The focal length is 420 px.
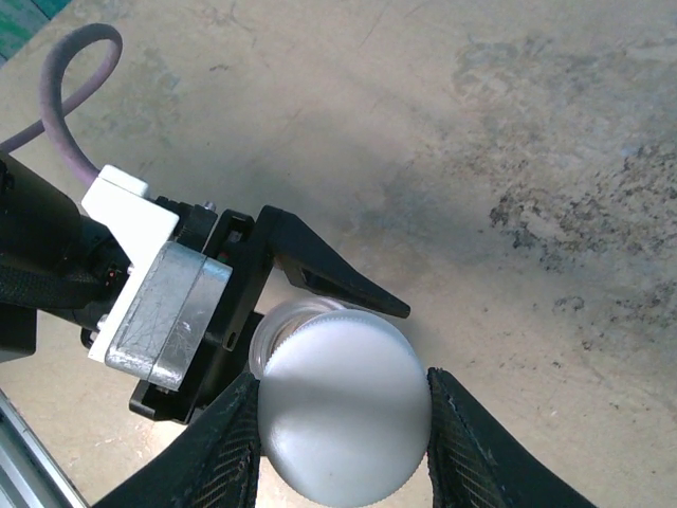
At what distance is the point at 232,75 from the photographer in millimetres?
441

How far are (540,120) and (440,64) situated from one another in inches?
4.31

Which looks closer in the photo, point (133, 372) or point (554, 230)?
point (133, 372)

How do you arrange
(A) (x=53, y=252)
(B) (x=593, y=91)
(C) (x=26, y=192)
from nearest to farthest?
(C) (x=26, y=192), (A) (x=53, y=252), (B) (x=593, y=91)

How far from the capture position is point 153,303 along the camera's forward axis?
12.4cm

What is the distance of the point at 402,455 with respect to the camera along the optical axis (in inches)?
3.56

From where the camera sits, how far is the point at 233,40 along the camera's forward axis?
1.500ft

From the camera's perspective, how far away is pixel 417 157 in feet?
1.224

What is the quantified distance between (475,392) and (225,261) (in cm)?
21.2

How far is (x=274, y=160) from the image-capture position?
39.7cm

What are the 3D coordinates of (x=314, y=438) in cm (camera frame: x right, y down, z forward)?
(-0.5, 4.1, 9.1)

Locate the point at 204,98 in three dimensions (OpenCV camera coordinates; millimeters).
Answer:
(-142, -162, 437)

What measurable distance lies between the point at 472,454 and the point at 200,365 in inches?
5.95

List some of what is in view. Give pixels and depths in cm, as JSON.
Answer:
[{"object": "white bottle cap", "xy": [344, 407], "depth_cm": 9.2}]

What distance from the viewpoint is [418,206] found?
0.357m

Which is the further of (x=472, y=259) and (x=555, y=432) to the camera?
(x=472, y=259)

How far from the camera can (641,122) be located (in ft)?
1.144

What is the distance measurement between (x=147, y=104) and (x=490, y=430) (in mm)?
486
